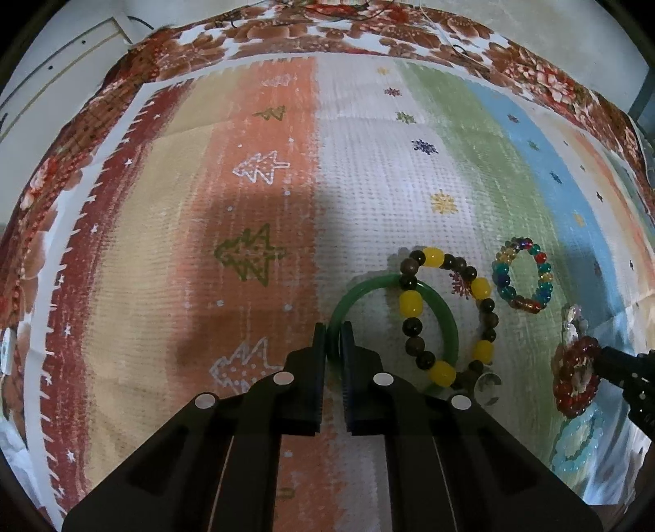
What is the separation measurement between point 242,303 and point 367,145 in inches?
6.00

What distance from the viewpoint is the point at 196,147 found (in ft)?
0.611

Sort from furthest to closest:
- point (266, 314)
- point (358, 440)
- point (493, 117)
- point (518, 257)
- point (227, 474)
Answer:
point (493, 117) → point (518, 257) → point (266, 314) → point (358, 440) → point (227, 474)

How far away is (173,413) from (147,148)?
254 millimetres

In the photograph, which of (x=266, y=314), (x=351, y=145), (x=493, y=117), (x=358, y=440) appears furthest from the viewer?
(x=493, y=117)

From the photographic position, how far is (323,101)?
214 millimetres

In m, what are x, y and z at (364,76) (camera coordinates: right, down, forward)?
(0.040, -0.245, 0.247)

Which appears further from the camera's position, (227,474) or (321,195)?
(321,195)

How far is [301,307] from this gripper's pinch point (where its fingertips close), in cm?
2.2

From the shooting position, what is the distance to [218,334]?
0.410 ft

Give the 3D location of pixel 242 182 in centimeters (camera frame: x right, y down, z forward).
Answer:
(-6.5, -6.3, 16.6)

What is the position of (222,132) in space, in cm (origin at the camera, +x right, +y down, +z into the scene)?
(-10.2, -12.8, 19.3)

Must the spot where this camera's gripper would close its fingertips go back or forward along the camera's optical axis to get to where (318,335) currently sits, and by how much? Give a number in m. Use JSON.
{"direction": "back", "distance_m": 0.025}

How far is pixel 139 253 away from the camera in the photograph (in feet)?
0.468

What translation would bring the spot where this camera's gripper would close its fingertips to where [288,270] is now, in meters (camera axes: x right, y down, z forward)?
(-0.024, -0.034, 0.011)

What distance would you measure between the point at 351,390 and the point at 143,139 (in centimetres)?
32.1

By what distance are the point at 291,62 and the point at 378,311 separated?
35.4 cm

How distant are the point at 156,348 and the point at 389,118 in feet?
0.871

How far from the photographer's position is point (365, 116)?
0.205 meters

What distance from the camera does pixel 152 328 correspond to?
4.82 inches

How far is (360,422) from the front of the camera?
0.205 ft

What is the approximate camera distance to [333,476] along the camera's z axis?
0.095m

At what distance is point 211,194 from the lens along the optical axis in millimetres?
162

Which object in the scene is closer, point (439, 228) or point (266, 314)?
point (266, 314)

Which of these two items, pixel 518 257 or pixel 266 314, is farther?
pixel 518 257

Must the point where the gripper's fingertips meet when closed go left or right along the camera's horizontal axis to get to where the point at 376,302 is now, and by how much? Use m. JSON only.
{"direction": "right", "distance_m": 0.025}

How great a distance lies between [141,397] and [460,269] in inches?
8.45
